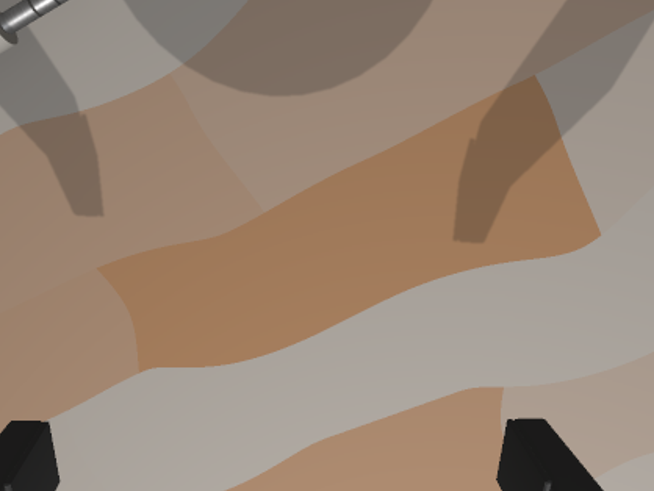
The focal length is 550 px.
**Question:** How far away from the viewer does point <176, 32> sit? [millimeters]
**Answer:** 176 mm.

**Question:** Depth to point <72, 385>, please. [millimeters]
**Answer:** Close to 209 mm.

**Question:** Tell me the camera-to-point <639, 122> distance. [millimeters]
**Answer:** Roughly 185 mm.

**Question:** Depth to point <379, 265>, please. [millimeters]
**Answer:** The depth is 197 mm.

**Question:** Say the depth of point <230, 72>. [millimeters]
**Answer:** Its depth is about 179 mm.

